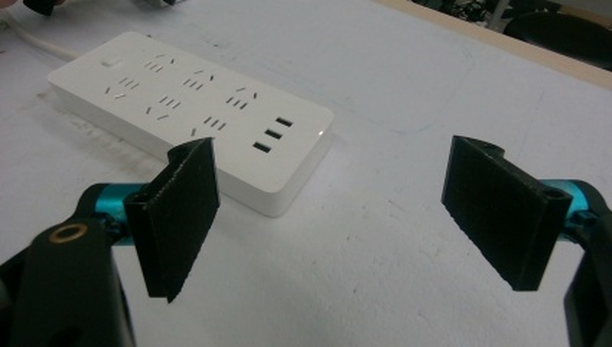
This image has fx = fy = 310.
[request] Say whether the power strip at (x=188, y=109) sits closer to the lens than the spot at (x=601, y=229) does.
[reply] No
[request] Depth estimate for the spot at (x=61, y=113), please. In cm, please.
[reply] I'd say 26.0 cm.
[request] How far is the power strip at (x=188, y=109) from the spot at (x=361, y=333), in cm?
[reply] My estimate is 18.6 cm.
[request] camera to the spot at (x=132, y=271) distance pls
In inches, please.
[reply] Estimated at 7.2 in.
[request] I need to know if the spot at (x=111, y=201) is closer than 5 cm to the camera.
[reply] No
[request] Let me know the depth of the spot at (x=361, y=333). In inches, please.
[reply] The depth is 6.7 in.
